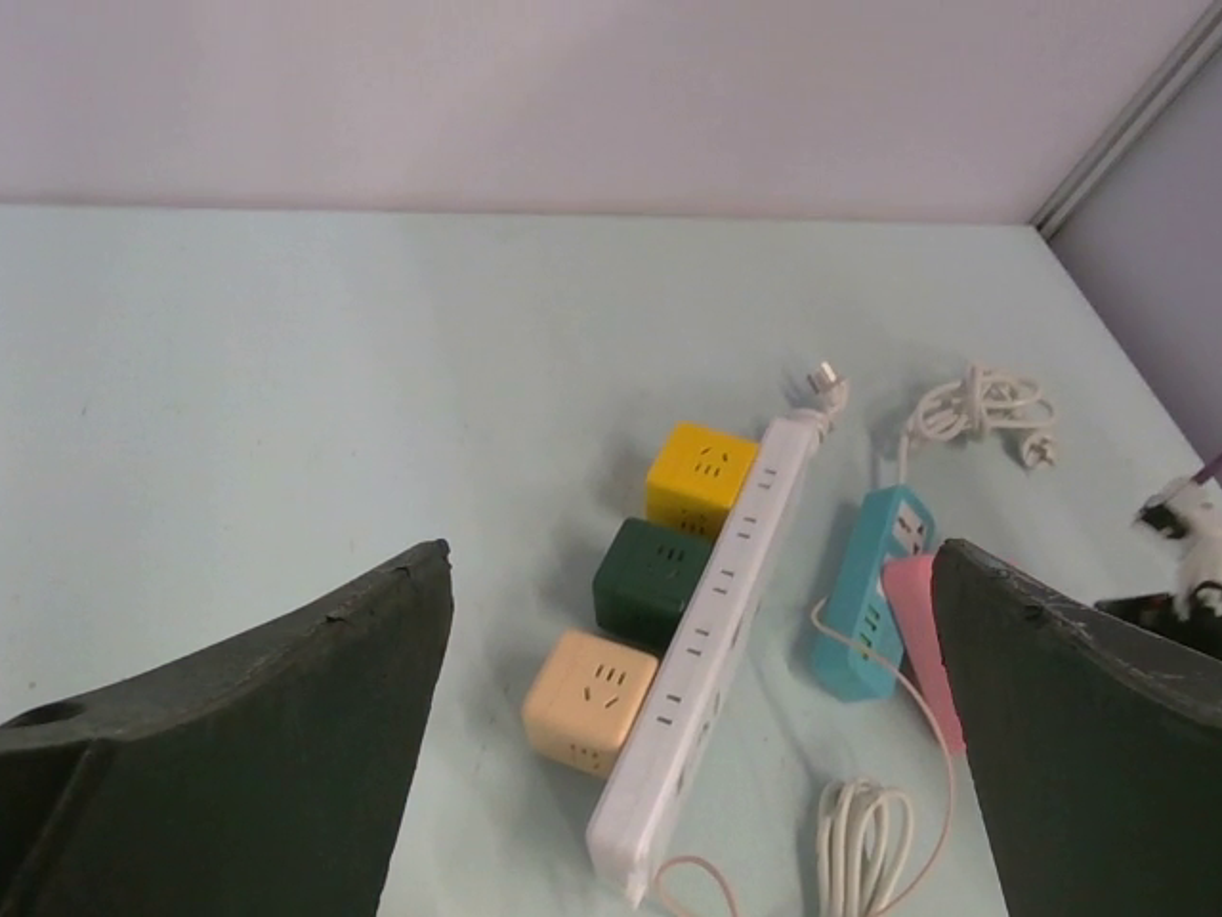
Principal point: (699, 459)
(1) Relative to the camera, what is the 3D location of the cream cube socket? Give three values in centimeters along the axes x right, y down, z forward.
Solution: (-6.0, 12.6, 42.5)
